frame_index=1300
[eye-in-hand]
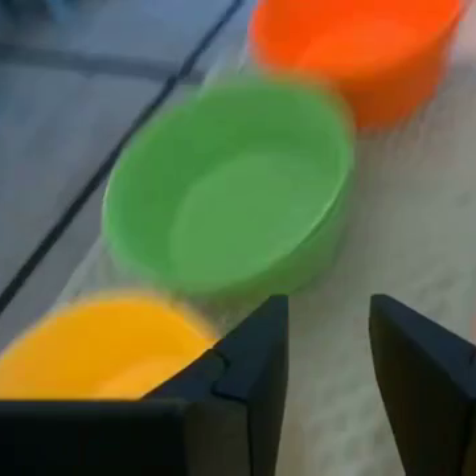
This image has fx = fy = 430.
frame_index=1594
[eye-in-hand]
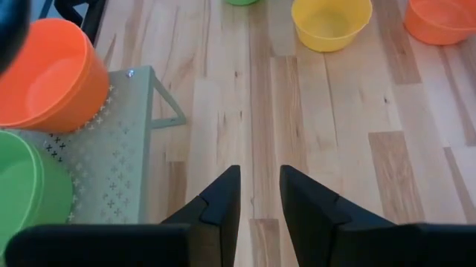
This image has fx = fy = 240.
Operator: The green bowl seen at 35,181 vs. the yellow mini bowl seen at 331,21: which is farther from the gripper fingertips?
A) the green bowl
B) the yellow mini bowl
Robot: B) the yellow mini bowl
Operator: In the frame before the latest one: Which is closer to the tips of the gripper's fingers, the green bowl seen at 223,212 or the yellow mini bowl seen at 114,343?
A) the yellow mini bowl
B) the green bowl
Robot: A) the yellow mini bowl
